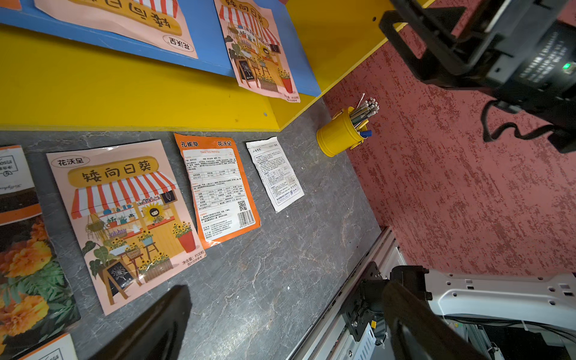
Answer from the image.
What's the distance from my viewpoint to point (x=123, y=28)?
About 6.7 inches from the camera.
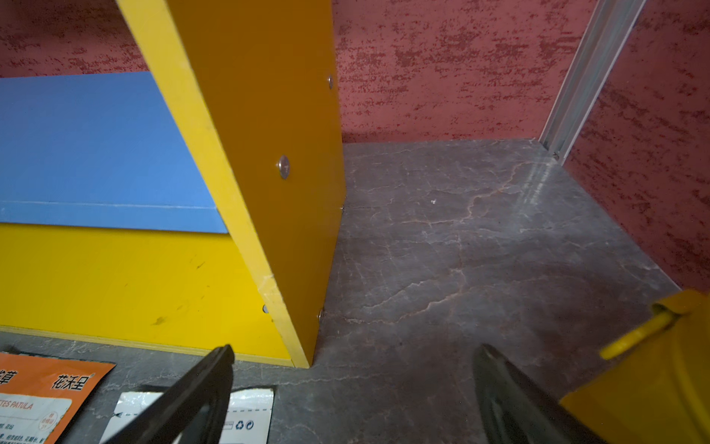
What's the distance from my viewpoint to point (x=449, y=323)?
About 8.1 inches from the camera.
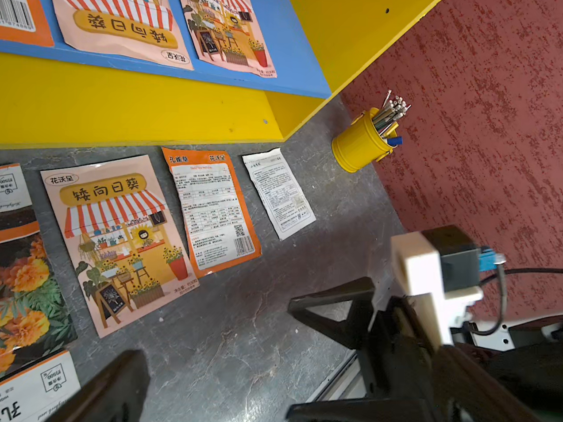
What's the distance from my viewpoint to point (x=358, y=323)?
About 11.0 inches from the camera.
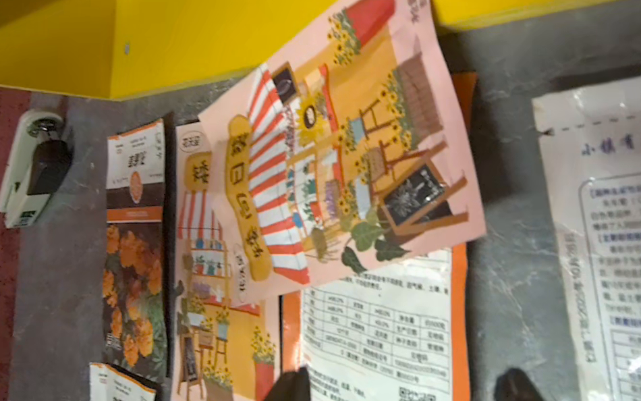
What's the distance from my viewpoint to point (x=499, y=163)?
About 6.4 inches from the camera.
